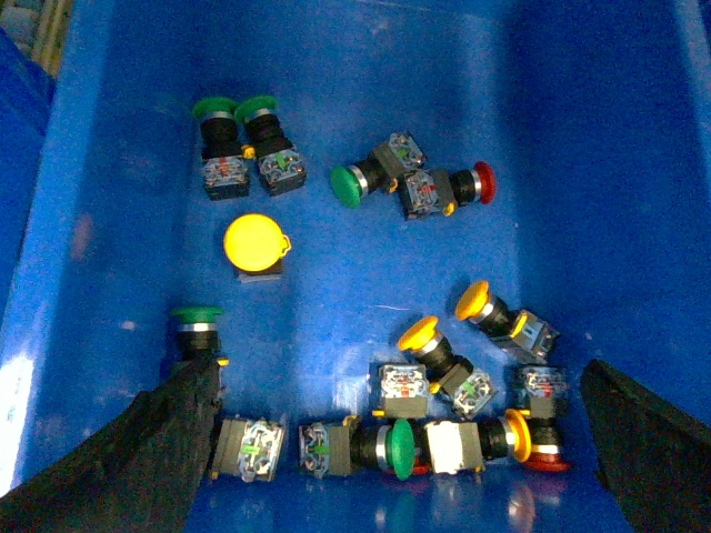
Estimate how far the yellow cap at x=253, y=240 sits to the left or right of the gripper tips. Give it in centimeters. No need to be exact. 7 to the left
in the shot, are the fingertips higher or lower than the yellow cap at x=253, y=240 lower
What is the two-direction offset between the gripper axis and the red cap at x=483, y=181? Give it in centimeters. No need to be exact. 10 to the right, then 5 down
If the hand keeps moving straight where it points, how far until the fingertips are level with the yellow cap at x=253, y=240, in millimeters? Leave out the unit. 185
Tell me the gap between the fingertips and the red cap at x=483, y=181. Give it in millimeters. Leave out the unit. 310
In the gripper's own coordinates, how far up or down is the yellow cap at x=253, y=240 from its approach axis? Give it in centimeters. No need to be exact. 6 down
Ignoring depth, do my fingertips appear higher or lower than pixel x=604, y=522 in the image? higher
